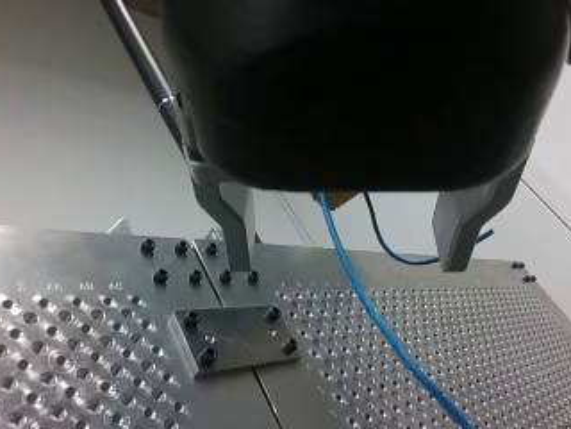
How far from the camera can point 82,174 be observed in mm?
1561

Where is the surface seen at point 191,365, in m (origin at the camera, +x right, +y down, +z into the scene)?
(-0.061, 0.098, 0.352)

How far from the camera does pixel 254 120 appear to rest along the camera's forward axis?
3.18 inches

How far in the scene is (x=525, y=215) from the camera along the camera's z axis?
139.5cm

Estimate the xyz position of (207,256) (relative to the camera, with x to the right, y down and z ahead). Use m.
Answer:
(-0.064, 0.035, 0.447)

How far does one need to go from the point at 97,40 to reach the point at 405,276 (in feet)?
6.338

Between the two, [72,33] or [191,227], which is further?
[72,33]

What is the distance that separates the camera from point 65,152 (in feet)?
5.196

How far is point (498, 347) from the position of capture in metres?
0.653

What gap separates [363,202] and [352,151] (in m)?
1.731

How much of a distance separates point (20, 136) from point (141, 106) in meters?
0.581

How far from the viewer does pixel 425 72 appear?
7.4 cm

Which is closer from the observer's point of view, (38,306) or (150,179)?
(38,306)

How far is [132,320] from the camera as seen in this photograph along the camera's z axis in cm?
35.3

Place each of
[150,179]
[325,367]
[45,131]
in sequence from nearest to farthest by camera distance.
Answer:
[325,367] → [45,131] → [150,179]

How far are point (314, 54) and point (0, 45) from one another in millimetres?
1995

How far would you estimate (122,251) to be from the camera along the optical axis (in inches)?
15.54

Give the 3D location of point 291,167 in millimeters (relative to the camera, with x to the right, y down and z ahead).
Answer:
(1, -8, 86)

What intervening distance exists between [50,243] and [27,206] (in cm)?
109.8

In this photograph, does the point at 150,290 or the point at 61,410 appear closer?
the point at 61,410

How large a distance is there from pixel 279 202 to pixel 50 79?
863 mm

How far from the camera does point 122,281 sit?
373 mm

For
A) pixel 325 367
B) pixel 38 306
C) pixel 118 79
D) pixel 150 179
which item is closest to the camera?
pixel 38 306
